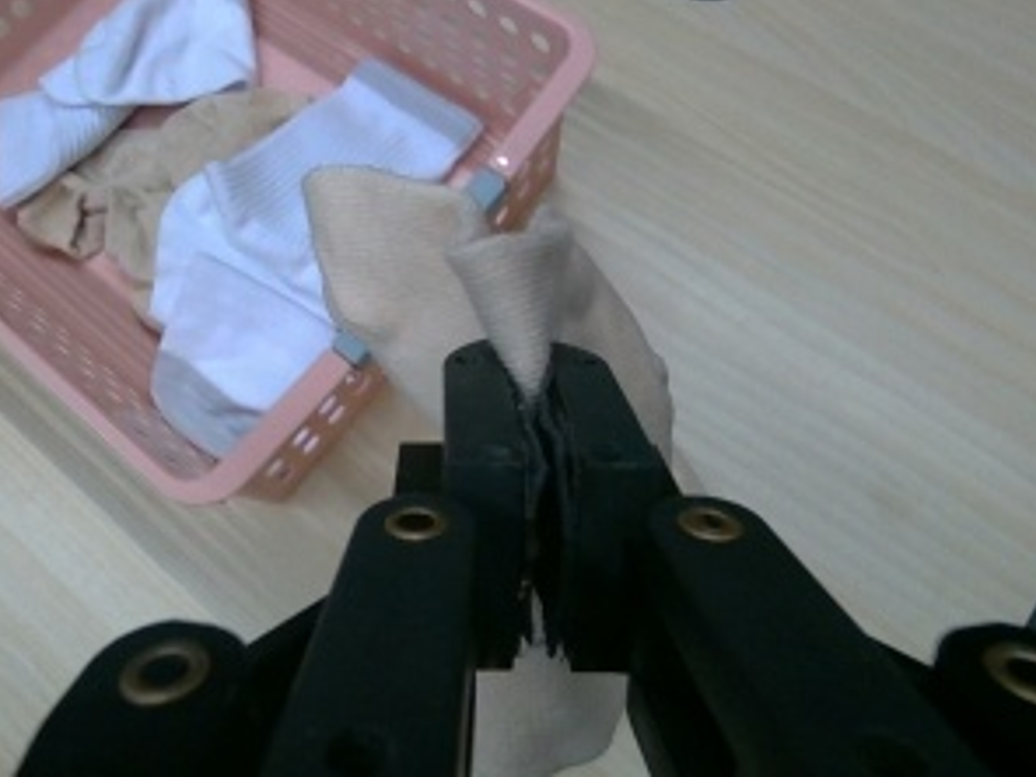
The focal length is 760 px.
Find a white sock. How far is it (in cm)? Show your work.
Pixel: (386, 124)
Edge pixels: (157, 402), (392, 70)
Size in the image = √((392 - 157)² + (402 - 70)²) = 407 px
Actual size ≈ 18.3 cm
Depth = focal length · actual size / size in the image = 760 · 18.3 / 407 = 34.2 cm
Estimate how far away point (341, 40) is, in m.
0.372
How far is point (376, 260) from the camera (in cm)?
14.4
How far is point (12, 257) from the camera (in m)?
0.357
